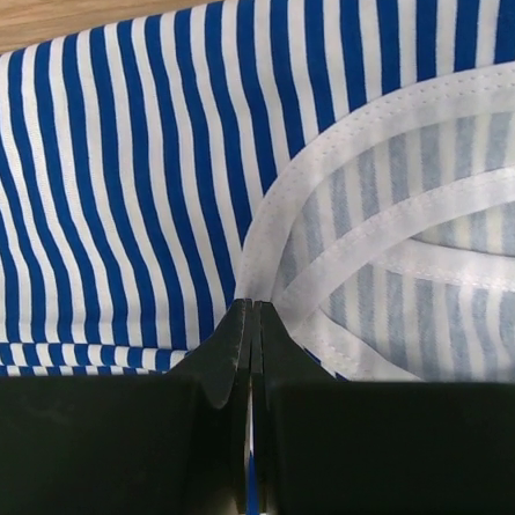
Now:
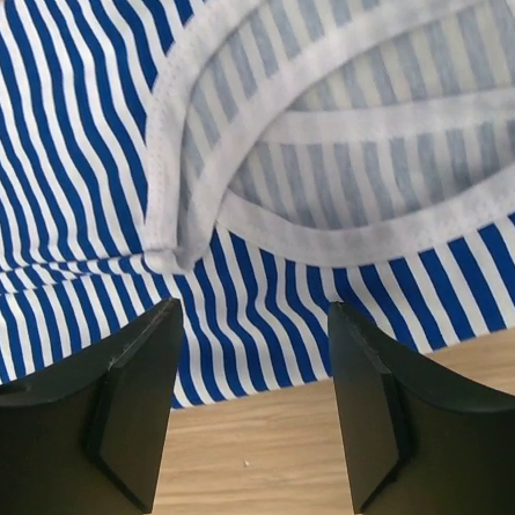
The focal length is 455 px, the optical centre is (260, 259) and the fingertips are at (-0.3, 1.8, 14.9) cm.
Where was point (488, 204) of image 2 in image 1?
out of view
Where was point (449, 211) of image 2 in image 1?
out of view
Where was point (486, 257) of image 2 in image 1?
out of view
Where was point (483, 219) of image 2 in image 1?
out of view
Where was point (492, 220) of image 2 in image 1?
out of view
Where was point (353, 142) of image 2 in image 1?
[465, 286]
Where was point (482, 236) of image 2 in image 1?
out of view
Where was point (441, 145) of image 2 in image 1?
out of view
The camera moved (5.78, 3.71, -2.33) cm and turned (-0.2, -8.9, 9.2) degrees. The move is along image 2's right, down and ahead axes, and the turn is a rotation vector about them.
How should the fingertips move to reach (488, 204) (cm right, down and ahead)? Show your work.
Same point in image 1: out of view, so can't triangulate
Estimated depth ≈ 14.4 cm
Right of the camera = (x - centre x) · depth / focal length = (488 - 260) · 14.4 / 455 = 7.2 cm
Down from the camera = (y - centre y) · depth / focal length = (204 - 259) · 14.4 / 455 = -1.7 cm
Offset = (right, down, depth) - fingertips = (7.2, -1.7, 14.4) - (-0.3, 1.8, 14.9) = (7.5, -3.5, -0.5) cm
If I closed now, would that point be between the fingertips? no
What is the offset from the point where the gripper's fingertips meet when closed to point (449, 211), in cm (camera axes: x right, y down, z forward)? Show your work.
Same point in image 1: out of view, so can't triangulate
Estimated depth ≈ 14.9 cm
Right of the camera = (x - centre x) · depth / focal length = (449 - 260) · 14.9 / 455 = 6.2 cm
Down from the camera = (y - centre y) · depth / focal length = (211 - 259) · 14.9 / 455 = -1.6 cm
Offset = (right, down, depth) - fingertips = (6.2, -1.6, 14.9) - (-0.3, 1.8, 14.9) = (6.5, -3.4, 0.0) cm
If I closed now, would that point be between the fingertips? no
